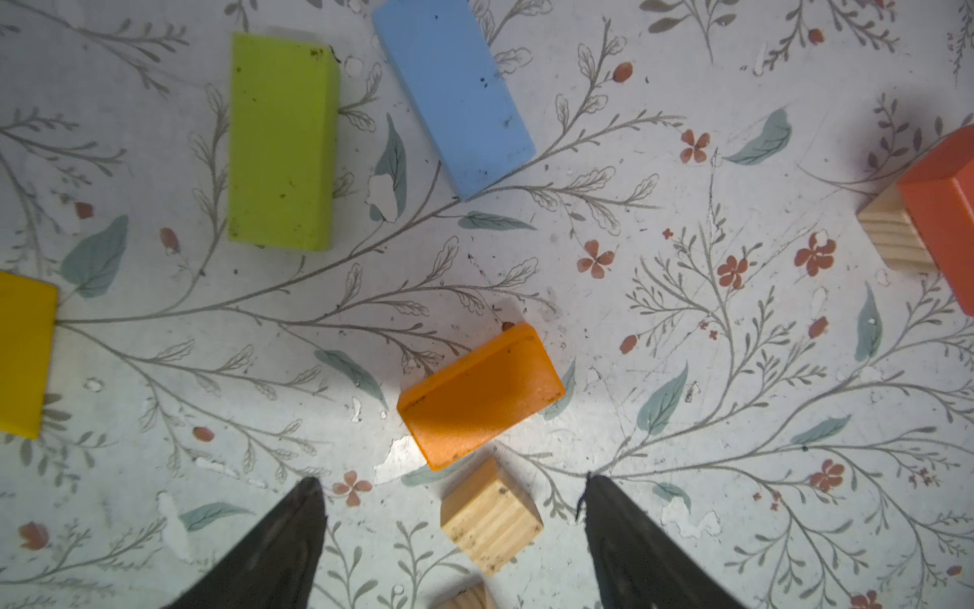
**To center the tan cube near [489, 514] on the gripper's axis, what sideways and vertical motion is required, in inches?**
right: 0.5, down: 1.7

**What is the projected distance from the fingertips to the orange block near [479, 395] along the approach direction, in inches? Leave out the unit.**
1.5

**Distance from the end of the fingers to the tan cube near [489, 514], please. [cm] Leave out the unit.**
5.1

